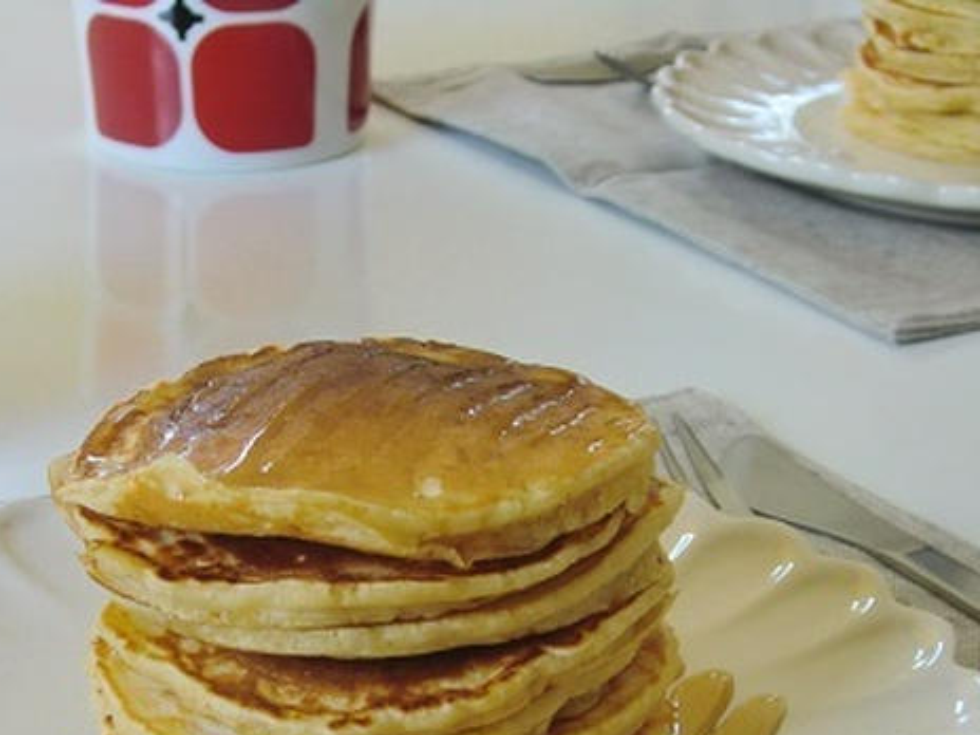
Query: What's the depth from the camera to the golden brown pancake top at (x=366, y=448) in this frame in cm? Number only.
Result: 65.4
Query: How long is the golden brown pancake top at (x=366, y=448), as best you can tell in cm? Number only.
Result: 11.2
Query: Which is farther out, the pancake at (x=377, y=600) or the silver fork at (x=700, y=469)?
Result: silver fork
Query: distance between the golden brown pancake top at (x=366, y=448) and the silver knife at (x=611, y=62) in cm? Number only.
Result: 61.1
